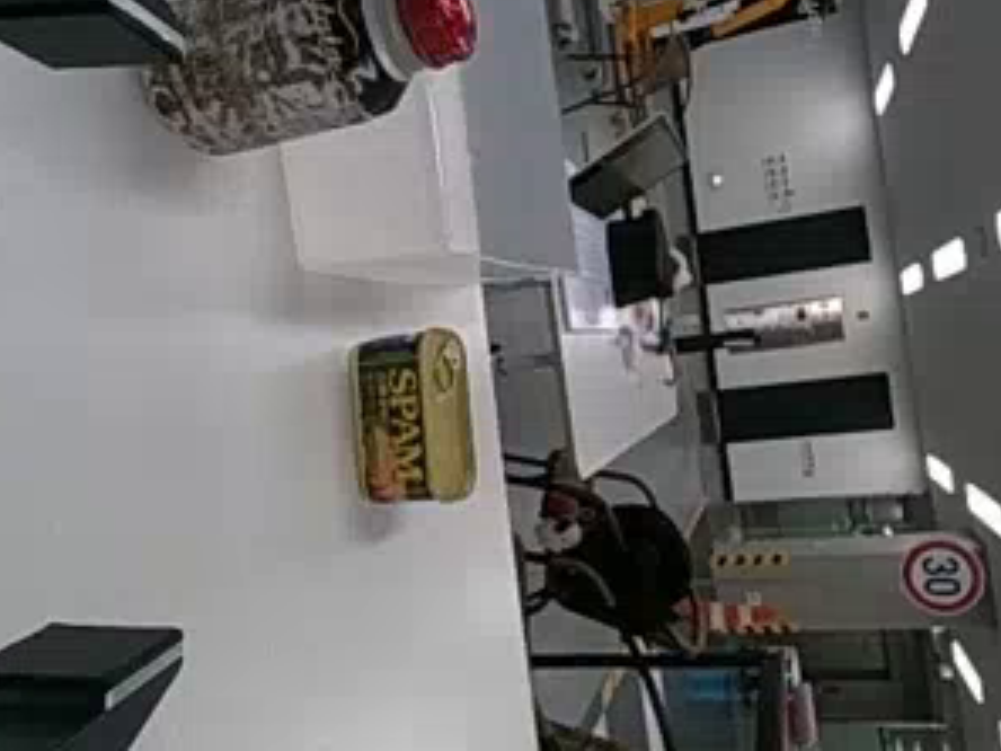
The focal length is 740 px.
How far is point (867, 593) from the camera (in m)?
6.21
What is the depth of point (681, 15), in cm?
539.4
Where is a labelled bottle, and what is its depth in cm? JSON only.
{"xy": [312, 35], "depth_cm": 26.8}
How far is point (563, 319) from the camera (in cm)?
125.3
